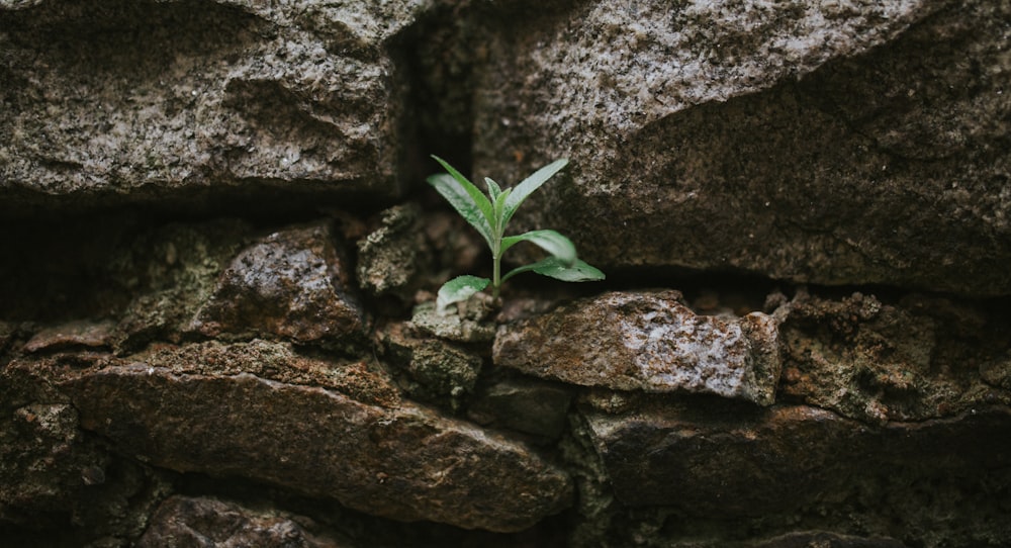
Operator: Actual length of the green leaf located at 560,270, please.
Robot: 0.050 meters
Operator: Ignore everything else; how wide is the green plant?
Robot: 0.094 meters
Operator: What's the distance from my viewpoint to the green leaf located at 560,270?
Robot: 0.408 meters
